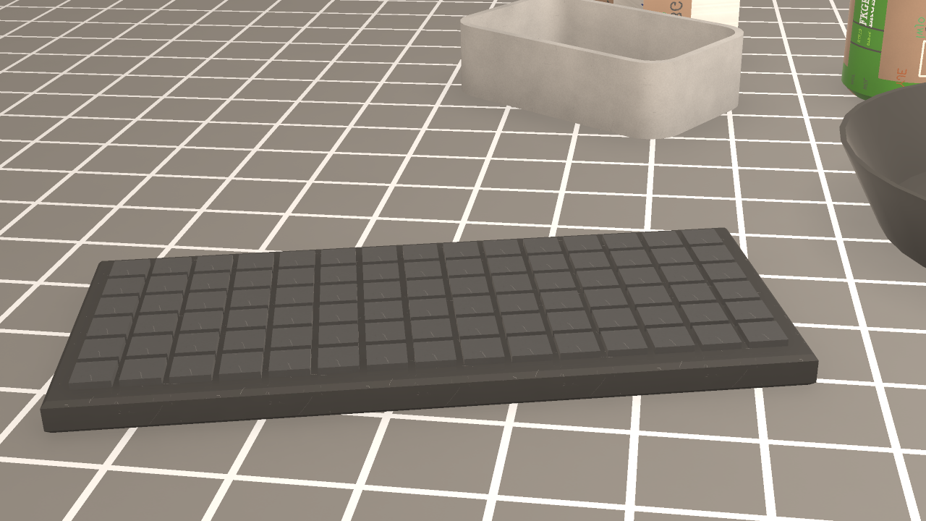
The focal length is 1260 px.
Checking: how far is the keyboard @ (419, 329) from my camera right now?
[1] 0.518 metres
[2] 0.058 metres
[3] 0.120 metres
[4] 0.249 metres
[1]
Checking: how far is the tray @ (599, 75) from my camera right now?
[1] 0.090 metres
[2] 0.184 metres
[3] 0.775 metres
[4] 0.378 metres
[3]
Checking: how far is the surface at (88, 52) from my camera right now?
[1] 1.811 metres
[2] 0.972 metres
[2]
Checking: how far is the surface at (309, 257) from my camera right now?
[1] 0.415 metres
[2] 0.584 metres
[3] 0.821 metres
[2]
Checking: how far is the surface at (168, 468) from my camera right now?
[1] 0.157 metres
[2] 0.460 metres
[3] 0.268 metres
[2]
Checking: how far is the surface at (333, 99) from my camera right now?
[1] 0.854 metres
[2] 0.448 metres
[1]
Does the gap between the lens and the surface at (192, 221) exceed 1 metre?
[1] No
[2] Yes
[1]
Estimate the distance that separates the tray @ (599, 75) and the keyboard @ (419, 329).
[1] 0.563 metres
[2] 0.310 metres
[2]
